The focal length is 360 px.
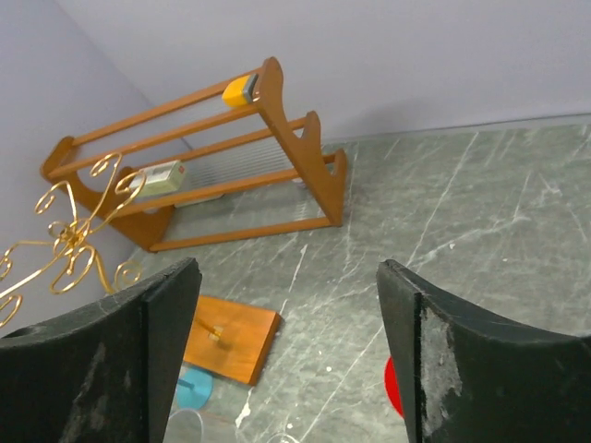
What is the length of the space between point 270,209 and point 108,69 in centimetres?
54.4

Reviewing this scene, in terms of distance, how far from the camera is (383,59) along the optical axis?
65.8cm

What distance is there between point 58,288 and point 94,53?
0.555 m

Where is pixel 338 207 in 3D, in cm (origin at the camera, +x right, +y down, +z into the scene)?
(6.7, -2.2, 67.5)

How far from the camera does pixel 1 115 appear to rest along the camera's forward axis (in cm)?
71.3

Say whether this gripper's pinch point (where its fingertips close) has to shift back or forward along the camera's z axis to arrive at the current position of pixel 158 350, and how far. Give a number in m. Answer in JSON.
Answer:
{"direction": "back", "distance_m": 0.043}

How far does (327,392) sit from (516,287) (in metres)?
0.300

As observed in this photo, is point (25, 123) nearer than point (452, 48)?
No

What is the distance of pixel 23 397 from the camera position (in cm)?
5.7

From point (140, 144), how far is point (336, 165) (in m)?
0.358

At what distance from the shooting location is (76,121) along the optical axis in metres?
0.828

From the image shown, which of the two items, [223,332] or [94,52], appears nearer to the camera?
[223,332]

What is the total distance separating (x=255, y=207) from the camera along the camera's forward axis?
823mm

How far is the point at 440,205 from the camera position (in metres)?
0.619

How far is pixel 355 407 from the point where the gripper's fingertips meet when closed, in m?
0.421

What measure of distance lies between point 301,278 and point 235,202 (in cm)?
29.8

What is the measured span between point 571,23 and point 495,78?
0.406 ft

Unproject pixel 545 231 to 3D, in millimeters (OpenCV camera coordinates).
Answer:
(350, 18, 518)

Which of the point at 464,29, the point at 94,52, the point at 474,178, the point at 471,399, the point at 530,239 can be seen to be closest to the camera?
the point at 471,399

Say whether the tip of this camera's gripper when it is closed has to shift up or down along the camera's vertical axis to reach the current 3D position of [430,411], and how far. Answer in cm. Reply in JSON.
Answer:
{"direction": "down", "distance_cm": 3.1}

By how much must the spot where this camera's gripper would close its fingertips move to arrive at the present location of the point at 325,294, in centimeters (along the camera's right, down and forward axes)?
(4.2, 11.1, 46.2)

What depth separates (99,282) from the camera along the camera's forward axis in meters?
0.878

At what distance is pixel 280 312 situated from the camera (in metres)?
0.630

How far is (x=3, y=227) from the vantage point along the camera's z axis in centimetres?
71.8

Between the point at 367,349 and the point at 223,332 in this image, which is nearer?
the point at 367,349

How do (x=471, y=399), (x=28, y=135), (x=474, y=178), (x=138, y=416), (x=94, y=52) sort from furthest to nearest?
(x=94, y=52) → (x=28, y=135) → (x=474, y=178) → (x=138, y=416) → (x=471, y=399)

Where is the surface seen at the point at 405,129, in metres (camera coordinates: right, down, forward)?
(0.219, -0.189, 0.768)
